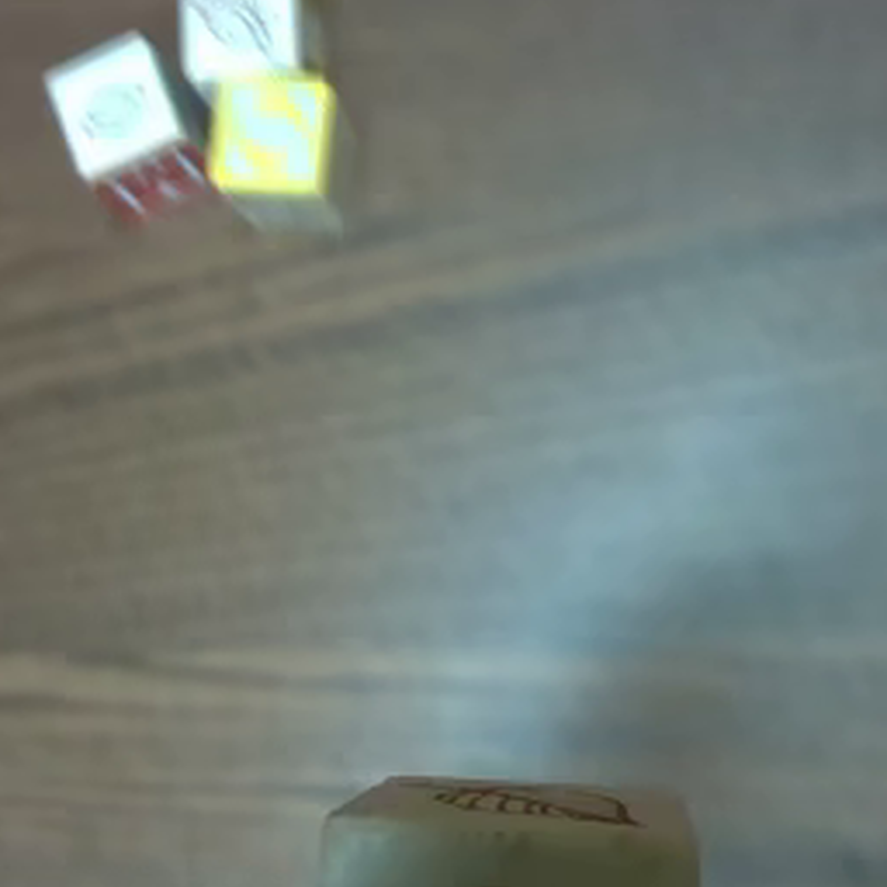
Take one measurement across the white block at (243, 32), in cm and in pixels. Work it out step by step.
Real size ≈ 3.5 cm
Edge pixels: (181, 32), (317, 32)
Apparent size = 317 - 181 = 136 px
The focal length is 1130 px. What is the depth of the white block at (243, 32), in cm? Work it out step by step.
Distance from the camera = focal length * real size / apparent size = 1130 * 3.5 / 136 = 29.1 cm
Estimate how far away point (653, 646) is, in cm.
30.1
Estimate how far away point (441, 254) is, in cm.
31.2
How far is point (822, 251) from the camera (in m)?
0.298
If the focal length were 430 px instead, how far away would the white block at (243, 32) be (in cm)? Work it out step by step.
Distance from the camera = focal length * real size / apparent size = 430 * 3.5 / 136 = 11.1 cm
